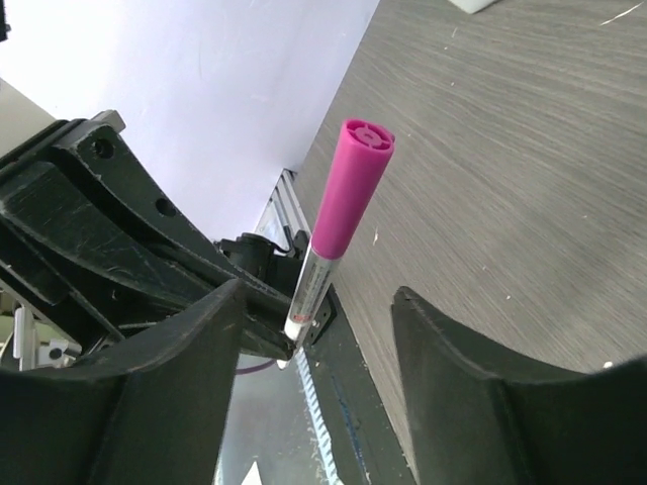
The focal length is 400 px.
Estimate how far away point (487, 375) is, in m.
0.063
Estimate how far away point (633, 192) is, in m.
0.242
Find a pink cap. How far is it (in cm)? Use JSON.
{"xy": [365, 146], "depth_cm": 8.0}
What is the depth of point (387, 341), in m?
0.413
